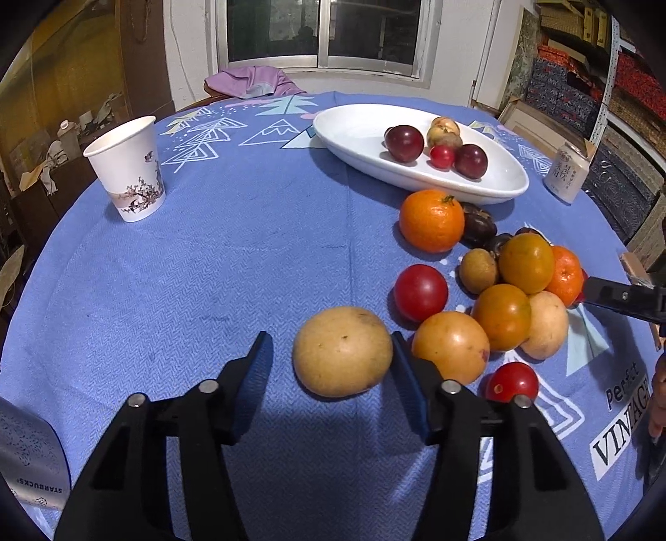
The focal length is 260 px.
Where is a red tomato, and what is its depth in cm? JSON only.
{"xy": [420, 293], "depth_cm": 12.2}
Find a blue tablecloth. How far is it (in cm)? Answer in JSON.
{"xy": [208, 270], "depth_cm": 15.3}
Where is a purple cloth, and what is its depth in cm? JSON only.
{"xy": [253, 81], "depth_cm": 77.7}
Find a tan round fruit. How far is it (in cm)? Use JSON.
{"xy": [342, 352], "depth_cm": 9.4}
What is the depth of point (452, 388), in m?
0.070
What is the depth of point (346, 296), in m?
0.146
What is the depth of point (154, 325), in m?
0.124
